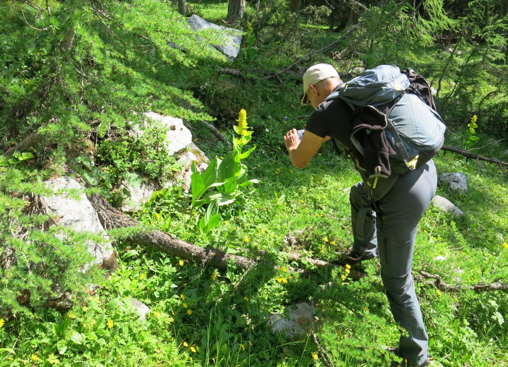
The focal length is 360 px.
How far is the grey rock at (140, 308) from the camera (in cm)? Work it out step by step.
Opposite edges: (130, 298), (145, 318)
Actual size ≈ 19.2 cm
Size in the image = √((145 - 130)² + (318 - 298)²) = 25 px
Depth = focal length × actual size / size in the image = 360 × 19.2 / 25 = 276.5 cm
